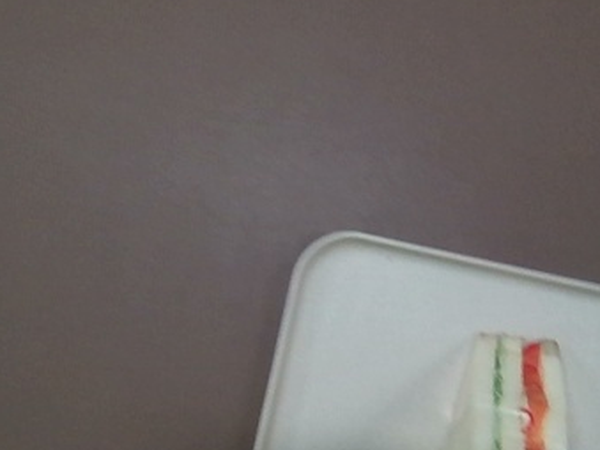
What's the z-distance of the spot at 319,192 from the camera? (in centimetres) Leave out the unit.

42.1

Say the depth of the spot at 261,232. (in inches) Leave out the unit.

16.6

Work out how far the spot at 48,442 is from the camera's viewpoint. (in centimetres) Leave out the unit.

42.0

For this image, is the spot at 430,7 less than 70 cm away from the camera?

Yes

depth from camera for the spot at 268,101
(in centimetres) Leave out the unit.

43.2

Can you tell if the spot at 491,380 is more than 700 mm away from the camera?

No

